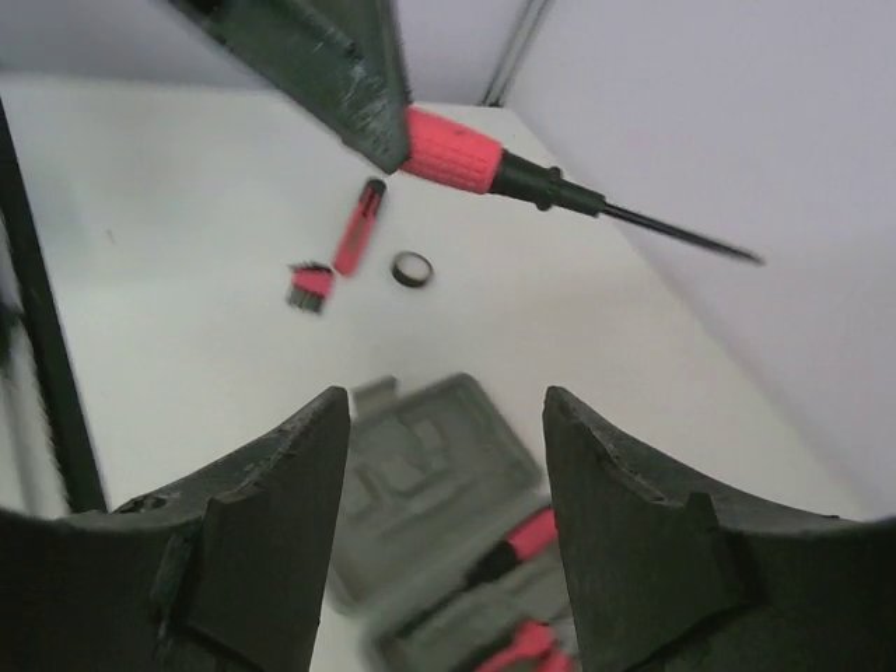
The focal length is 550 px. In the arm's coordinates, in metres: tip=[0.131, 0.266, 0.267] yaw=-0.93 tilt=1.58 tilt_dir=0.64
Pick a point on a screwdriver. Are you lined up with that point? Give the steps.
Screwdriver: at (452, 154)
Spot straight below the gripper: (278, 612)
Gap right in the picture ≈ -0.006 m, after correcting for the viewing angle (in raw pixels, the point is right of the landing spot)
Gap up in the picture ≈ 0.081 m
Picture right, in the arm's axes = (cos(yaw), sin(yaw)) = (cos(-0.93), sin(-0.93)) = (0.598, -0.802)
Picture up, in the arm's axes = (-sin(yaw), cos(yaw)) = (0.802, 0.598)
Move = gap right * picture right + gap up * picture up = -0.006 * (0.598, -0.802) + 0.081 * (0.802, 0.598) = (0.061, 0.053) m
Goal = tip + move = (0.131, 0.266) + (0.061, 0.053) = (0.192, 0.319) m
Distance to move = sqrt(0.061^2 + 0.053^2) = 0.081 m
Lined up (within 0.02 m)? 0.081 >= 0.02, so no
